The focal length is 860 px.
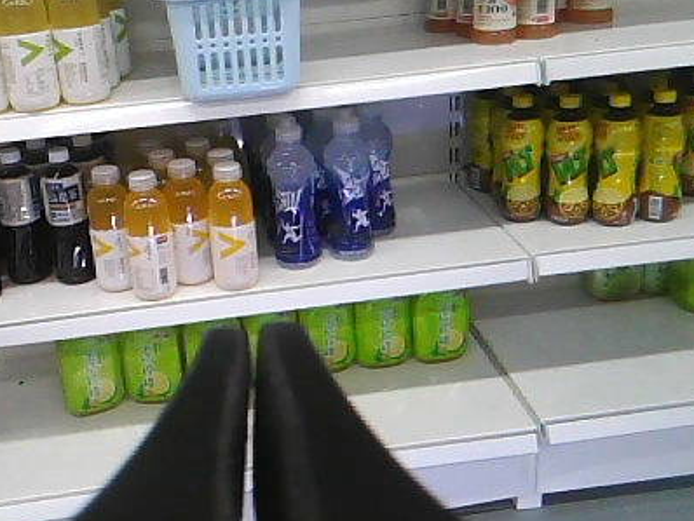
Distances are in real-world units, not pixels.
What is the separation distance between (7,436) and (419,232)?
26.84 inches

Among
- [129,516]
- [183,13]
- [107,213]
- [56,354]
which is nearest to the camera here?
[129,516]

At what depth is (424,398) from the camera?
135.3 cm

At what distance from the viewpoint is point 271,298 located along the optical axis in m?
1.13

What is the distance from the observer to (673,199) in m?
1.40

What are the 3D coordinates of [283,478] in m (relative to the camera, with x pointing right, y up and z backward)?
(-0.006, -0.020, -0.081)

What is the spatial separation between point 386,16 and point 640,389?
2.362 feet

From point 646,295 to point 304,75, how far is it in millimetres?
939

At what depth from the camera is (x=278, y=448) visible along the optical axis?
0.08 m

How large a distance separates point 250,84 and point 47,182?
0.32 m

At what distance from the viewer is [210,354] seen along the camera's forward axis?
0.369 ft

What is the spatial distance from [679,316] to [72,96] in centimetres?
117.3

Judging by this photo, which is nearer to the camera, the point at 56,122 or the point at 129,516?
the point at 129,516

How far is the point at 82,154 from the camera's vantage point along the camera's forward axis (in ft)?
3.69

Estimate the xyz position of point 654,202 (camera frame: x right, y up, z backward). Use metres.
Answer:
(0.475, 0.093, -1.404)

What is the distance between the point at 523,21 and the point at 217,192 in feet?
1.54

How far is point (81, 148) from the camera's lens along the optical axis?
1.13 metres

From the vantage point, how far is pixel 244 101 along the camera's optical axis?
980 millimetres

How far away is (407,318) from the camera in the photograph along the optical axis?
136.6 centimetres

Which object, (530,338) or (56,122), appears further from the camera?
(530,338)

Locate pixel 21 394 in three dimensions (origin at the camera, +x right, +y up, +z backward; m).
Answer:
(-0.513, -0.214, -1.346)

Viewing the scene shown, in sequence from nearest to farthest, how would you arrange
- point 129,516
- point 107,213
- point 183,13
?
point 129,516 < point 183,13 < point 107,213
